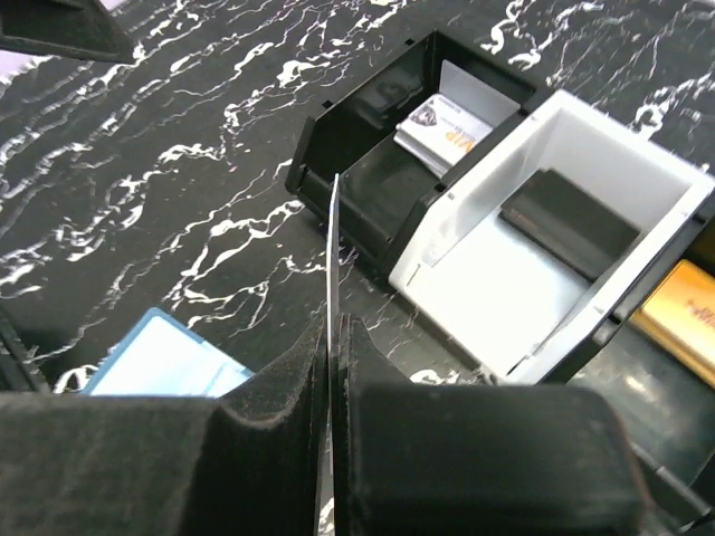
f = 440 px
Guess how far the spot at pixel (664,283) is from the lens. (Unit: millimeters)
roughly 310 mm
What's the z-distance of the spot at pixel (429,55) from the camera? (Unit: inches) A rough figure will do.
roughly 14 in
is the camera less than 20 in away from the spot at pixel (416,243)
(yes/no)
yes
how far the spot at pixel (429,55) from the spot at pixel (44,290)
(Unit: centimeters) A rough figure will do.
roughly 39 cm
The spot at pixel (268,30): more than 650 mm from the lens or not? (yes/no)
no
